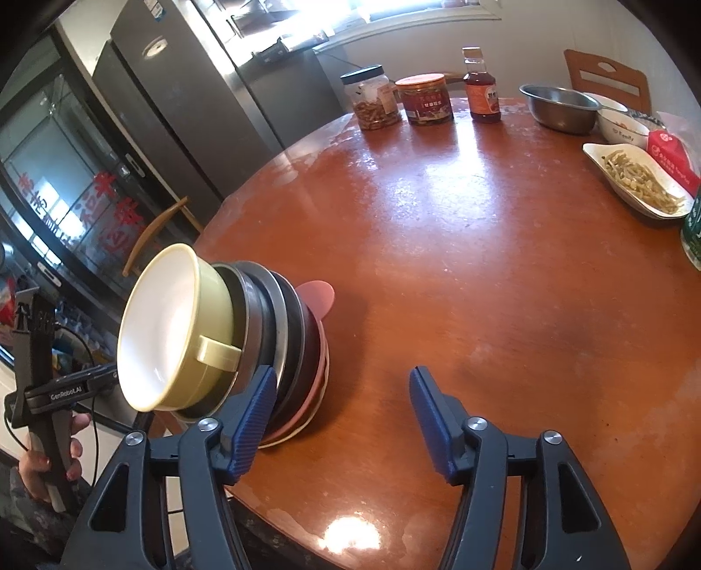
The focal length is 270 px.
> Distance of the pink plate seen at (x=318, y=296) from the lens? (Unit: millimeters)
The depth is 267 mm.
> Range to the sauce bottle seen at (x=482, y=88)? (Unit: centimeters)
Close to 31.3 cm.
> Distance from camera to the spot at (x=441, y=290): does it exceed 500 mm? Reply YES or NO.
NO.
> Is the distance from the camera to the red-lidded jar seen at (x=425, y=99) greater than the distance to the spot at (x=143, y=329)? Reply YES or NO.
YES.
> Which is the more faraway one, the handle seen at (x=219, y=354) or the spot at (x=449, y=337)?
The spot at (x=449, y=337) is further.
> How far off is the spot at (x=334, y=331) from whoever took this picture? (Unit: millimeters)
Around 235 mm.
